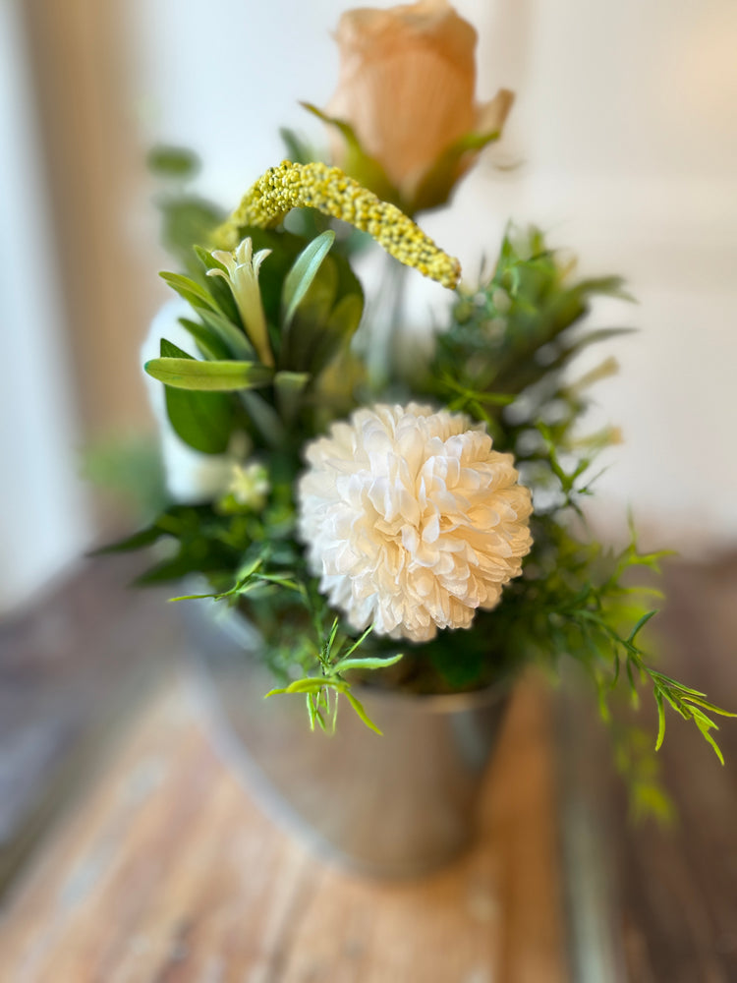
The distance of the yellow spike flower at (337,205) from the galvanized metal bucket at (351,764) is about nine inches.
